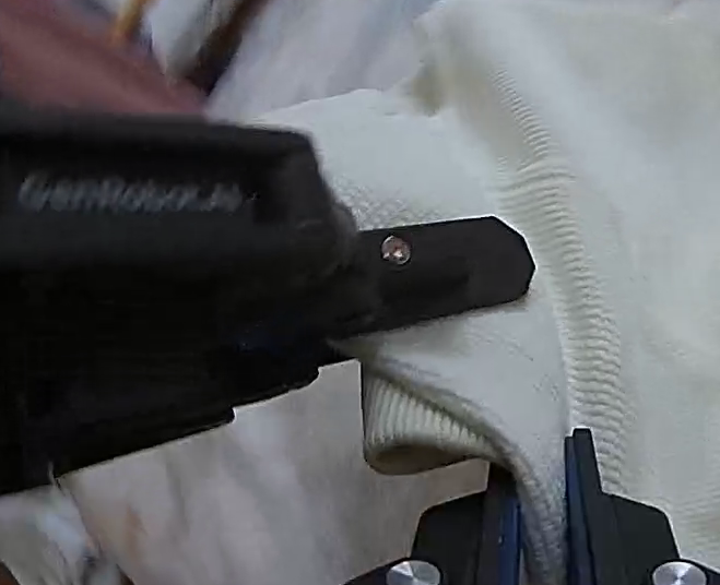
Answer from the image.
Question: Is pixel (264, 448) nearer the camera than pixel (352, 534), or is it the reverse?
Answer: pixel (352, 534)

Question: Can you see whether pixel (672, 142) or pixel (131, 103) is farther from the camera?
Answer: pixel (131, 103)

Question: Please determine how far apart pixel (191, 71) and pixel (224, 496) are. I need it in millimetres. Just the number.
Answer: 1357

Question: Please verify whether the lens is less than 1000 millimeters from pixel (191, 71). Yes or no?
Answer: No

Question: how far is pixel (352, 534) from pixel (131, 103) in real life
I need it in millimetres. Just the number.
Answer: 1288

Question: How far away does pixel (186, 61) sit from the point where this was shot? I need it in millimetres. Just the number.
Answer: 1561

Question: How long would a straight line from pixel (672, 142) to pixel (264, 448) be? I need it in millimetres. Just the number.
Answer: 238

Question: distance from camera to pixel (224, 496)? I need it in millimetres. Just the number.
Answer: 337

